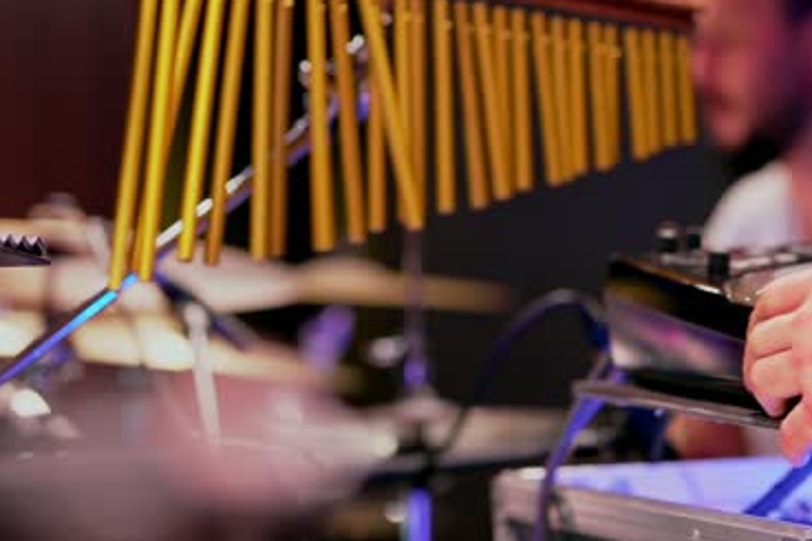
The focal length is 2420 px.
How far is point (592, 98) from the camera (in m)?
1.773
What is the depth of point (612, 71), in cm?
178.1
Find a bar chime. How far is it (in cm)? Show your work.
Pixel: (380, 67)
Opposite edges: (133, 76), (685, 58)
Size in the image = sqrt((685 - 133)**2 + (76 - 58)**2) = 552 px
Physical size ~ 38.0 cm
Distance = focal length * physical size / size in the image = 2420 * 38.0 / 552 = 166.6 cm
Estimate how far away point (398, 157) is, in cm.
165.8
